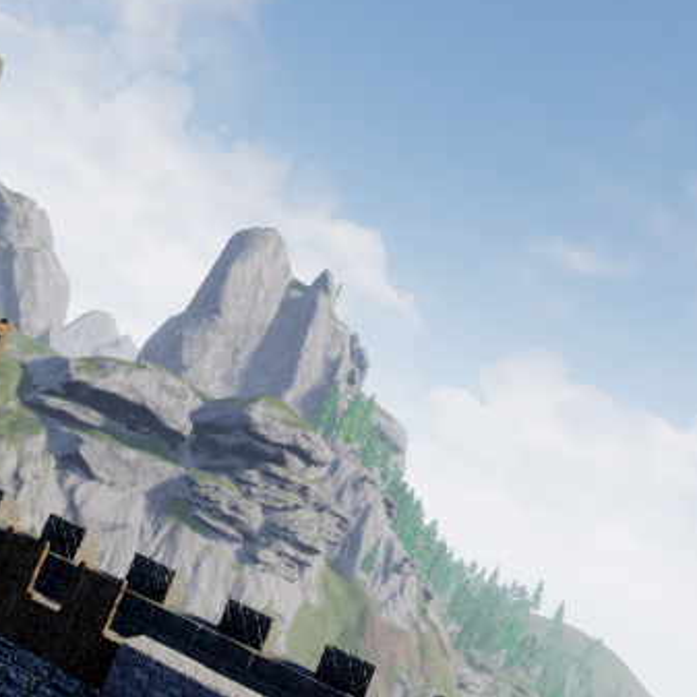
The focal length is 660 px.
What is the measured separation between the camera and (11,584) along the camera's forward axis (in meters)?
13.6

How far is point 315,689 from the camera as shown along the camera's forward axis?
1521cm

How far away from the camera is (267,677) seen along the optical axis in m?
15.4

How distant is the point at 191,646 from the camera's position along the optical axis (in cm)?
1591

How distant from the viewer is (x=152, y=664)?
12110mm

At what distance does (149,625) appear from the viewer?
53.3 ft

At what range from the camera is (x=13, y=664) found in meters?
13.0

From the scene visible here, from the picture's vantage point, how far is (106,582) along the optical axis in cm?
1325
